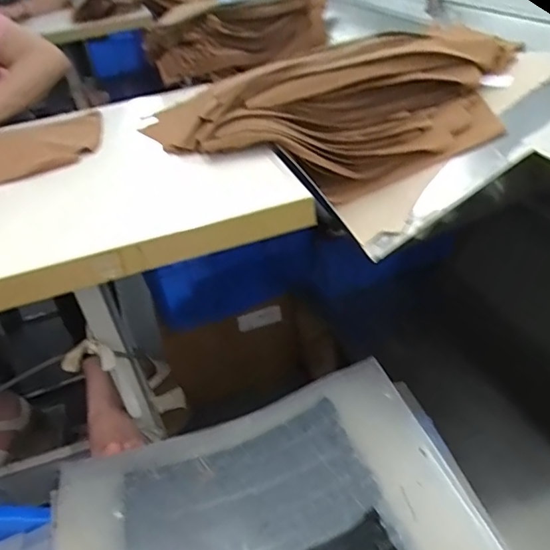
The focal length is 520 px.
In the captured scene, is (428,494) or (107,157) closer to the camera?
(428,494)

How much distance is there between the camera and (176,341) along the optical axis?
47.13 inches

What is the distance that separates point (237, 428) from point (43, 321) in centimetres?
114.8

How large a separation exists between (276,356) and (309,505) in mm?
640

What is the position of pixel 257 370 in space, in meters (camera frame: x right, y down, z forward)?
(-0.043, 0.234, 1.260)

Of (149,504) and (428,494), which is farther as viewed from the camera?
(149,504)

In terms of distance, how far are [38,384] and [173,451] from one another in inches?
35.31

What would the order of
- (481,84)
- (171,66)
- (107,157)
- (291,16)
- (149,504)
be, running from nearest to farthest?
1. (149,504)
2. (481,84)
3. (107,157)
4. (171,66)
5. (291,16)

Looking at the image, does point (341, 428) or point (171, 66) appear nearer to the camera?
point (341, 428)

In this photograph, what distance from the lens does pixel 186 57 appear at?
3.349ft

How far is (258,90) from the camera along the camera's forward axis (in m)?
0.74

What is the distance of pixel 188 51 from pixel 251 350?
673 mm

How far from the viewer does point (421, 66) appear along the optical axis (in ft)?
2.44

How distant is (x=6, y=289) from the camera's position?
0.54m

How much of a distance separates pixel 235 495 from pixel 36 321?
1228 mm

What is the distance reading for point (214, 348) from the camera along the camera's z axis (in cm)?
122.7

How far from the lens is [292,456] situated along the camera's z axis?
68.3 centimetres

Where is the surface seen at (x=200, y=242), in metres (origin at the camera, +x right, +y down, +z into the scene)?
(-0.082, -0.035, 0.568)

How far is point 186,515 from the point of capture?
0.64 meters

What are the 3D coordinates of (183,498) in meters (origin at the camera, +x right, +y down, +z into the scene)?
(-0.117, 0.286, 0.661)

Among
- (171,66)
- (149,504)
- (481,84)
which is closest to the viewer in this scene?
(149,504)

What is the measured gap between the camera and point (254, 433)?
2.385 ft

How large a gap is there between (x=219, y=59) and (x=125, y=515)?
872 millimetres
